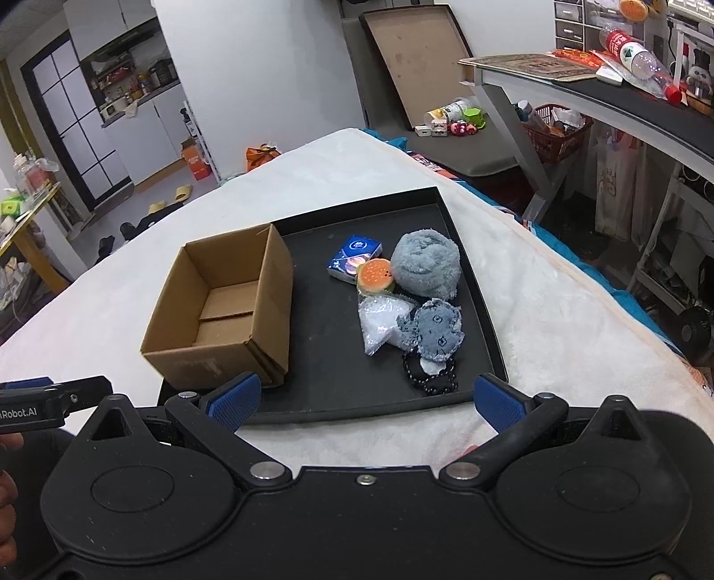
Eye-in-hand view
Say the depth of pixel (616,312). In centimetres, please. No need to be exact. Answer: 30 cm
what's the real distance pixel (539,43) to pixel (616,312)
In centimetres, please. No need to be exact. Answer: 72 cm
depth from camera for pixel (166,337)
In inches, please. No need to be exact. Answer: 13 in
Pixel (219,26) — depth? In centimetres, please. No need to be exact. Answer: 99 cm
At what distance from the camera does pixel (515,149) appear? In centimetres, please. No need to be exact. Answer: 55 cm
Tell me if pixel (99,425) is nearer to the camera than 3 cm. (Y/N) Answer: N
